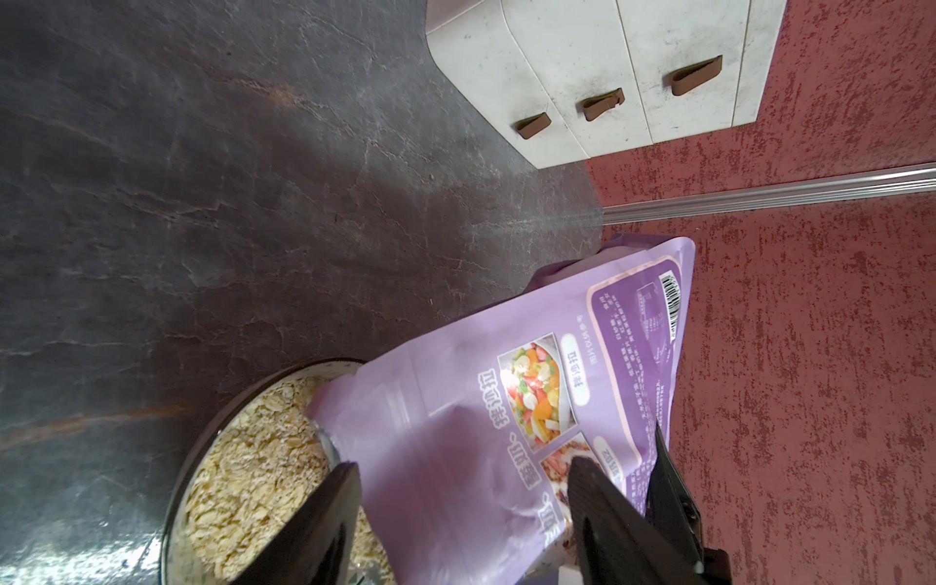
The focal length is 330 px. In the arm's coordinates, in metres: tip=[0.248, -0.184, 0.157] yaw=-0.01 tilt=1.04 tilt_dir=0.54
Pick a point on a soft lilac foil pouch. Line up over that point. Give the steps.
Soft lilac foil pouch: pixel (434, 417)
Going straight down, the gripper lands at: (394, 449)
Error right in the image ~ 0.013 m
Error up in the image ~ 0.007 m
Image right, in the arm's axes = (cos(yaw), sin(yaw)) = (cos(-0.01), sin(-0.01)) = (1.000, -0.010)
Image up, in the arm's axes = (-sin(yaw), cos(yaw)) = (0.010, 1.000)
Move = error right * image right + error up * image up = 0.013 * (1.000, -0.010) + 0.007 * (0.010, 1.000) = (0.013, 0.007) m
Target = tip + move = (0.248, -0.184) + (0.013, 0.007) = (0.261, -0.177) m
Length of the move = sqrt(0.013**2 + 0.007**2) = 0.015 m
Already lined up (within 0.02 m)? 0.015 < 0.02, so yes
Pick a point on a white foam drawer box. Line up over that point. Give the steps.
White foam drawer box: pixel (590, 78)
Going straight down, the gripper lands at: (394, 449)
Error right in the image ~ 0.240 m
Error up in the image ~ 0.233 m
Image right, in the arm's axes = (cos(yaw), sin(yaw)) = (cos(-0.01), sin(-0.01)) = (1.000, -0.010)
Image up, in the arm's axes = (-sin(yaw), cos(yaw)) = (0.010, 1.000)
Move = error right * image right + error up * image up = 0.240 * (1.000, -0.010) + 0.233 * (0.010, 1.000) = (0.242, 0.231) m
Target = tip + move = (0.248, -0.184) + (0.242, 0.231) = (0.490, 0.047) m
Length of the move = sqrt(0.242**2 + 0.231**2) = 0.335 m
Already lined up (within 0.02 m)? 0.335 >= 0.02, so no
